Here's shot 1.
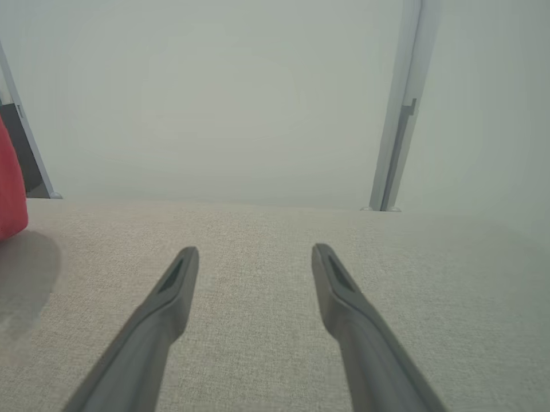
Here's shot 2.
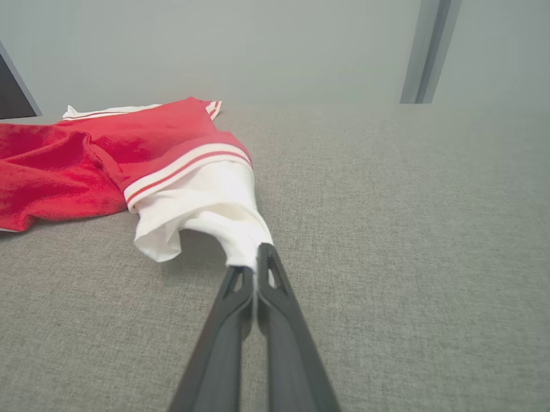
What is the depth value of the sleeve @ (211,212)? Its depth is about 119 millimeters.
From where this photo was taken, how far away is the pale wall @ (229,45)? 627 millimeters or so.
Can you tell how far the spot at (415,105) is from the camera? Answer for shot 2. Looks like 343 millimeters.
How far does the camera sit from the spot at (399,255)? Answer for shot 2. It's about 167 millimeters away.
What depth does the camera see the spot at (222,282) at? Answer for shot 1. 279 millimeters.
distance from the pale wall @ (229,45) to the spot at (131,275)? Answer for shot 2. ~607 millimeters
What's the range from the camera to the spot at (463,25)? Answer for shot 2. It's about 555 millimeters away.
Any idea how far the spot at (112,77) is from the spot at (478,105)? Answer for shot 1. It comes to 862 millimeters.
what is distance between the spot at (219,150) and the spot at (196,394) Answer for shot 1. 650 millimeters
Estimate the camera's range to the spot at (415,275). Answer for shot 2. 157 millimeters.
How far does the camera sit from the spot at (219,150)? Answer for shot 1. About 760 millimeters from the camera.
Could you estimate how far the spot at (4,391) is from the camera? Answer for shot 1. Close to 171 millimeters.
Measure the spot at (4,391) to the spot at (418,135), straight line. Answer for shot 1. Close to 807 millimeters.
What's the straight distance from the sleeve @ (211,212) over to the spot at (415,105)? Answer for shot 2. About 314 millimeters, straight-line.
